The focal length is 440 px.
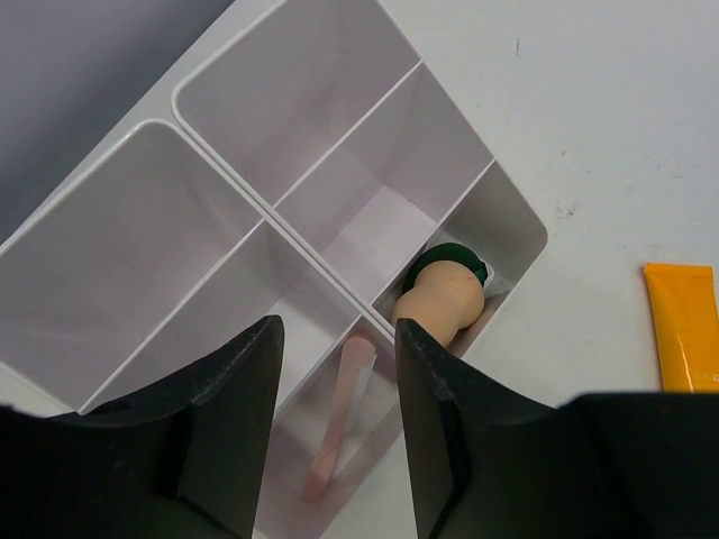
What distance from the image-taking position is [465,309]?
0.215 metres

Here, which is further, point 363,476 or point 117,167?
point 363,476

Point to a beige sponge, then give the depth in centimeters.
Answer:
(444, 303), 21.1 centimeters

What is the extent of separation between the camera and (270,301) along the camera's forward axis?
25.5 cm

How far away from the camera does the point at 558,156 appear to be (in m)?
0.303

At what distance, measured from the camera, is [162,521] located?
0.066 meters

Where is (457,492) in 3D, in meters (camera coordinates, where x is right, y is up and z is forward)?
(0.015, -0.032, 0.065)

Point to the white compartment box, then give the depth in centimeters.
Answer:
(281,112), 21.0 centimeters

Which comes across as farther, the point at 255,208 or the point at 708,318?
the point at 708,318

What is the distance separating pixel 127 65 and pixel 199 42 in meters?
0.054

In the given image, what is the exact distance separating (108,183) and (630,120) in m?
0.336

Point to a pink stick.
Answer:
(342, 414)

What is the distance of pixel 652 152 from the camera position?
1.007 ft

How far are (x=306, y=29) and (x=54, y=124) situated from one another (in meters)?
0.213

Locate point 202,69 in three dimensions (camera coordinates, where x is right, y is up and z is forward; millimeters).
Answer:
(-53, 73, 152)

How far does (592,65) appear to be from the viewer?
322 mm

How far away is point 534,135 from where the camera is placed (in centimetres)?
30.6

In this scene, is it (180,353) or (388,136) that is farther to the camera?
(388,136)

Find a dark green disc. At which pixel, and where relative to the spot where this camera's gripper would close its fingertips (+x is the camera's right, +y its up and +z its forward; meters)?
(461,253), offset (0.065, 0.030, 0.095)

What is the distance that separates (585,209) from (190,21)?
321mm

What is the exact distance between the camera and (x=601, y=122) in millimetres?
311
